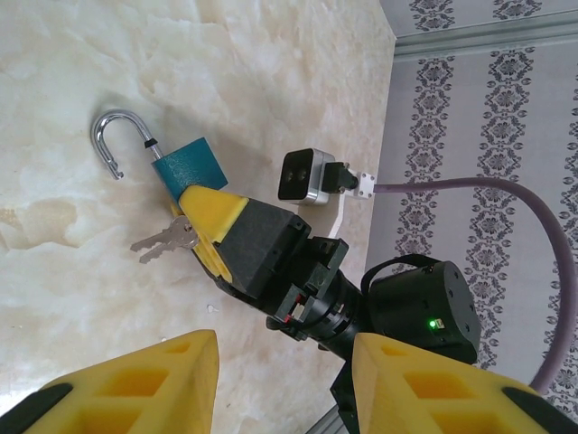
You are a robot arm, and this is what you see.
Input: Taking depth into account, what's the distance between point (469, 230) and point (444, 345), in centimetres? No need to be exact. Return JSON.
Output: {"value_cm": 50}
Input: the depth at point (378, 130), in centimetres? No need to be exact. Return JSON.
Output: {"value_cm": 67}
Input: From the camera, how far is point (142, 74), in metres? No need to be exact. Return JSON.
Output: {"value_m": 0.23}
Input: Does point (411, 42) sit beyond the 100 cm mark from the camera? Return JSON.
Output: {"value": false}
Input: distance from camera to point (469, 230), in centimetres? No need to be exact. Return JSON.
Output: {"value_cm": 67}
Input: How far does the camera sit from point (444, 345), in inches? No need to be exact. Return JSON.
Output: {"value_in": 9}
